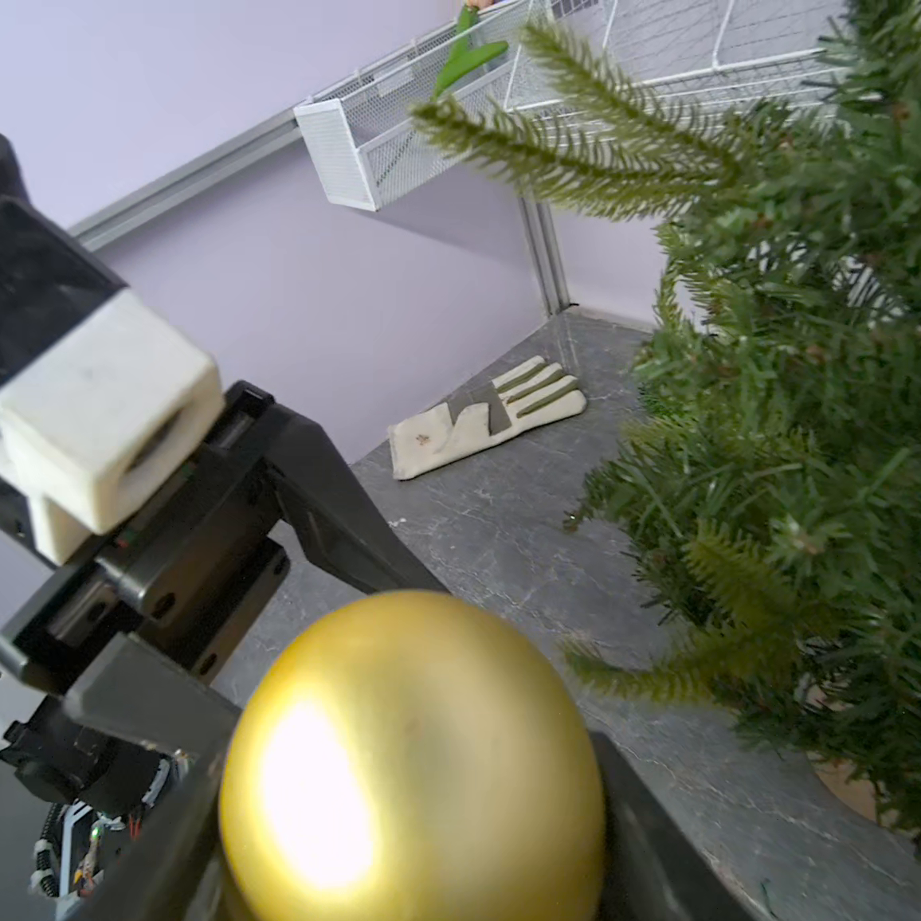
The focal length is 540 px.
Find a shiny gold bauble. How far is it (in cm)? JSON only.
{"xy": [411, 808], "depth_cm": 6.3}
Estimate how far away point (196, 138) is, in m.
0.597
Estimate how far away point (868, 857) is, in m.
0.286
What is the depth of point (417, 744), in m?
0.067
